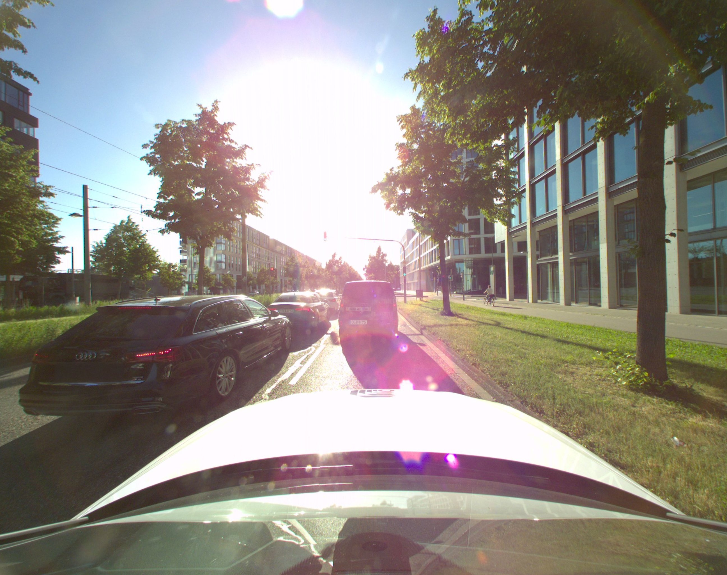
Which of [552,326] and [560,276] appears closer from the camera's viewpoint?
[552,326]

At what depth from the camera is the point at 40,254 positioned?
23.5m

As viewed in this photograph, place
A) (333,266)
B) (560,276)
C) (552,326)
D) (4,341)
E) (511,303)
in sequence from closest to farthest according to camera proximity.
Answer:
(4,341), (552,326), (560,276), (511,303), (333,266)

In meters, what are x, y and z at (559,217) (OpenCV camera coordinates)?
(14.56, -5.12, 20.75)

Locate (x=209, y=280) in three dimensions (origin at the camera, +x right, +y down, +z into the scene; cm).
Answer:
(-2995, -101, 5124)

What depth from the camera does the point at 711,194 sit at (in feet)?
42.7

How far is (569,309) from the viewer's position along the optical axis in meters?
17.1

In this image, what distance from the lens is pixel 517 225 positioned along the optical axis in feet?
88.6

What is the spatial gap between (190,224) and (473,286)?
49.7 m

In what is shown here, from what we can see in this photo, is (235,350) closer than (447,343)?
Yes

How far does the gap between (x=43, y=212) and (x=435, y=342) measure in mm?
21713

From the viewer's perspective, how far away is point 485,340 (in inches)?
271

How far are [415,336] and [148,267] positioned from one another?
25.5 metres

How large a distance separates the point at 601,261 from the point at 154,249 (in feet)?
113

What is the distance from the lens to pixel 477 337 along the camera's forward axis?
24.1ft

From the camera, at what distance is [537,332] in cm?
818

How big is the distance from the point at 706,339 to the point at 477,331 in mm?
5914

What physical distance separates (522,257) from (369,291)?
51887 millimetres

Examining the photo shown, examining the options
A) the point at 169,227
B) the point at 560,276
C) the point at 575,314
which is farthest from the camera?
the point at 560,276

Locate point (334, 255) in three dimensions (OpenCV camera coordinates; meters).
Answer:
(-8.85, -7.80, 69.89)

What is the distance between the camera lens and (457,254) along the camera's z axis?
161 ft

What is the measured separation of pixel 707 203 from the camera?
1325cm

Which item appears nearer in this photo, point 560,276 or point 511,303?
point 560,276
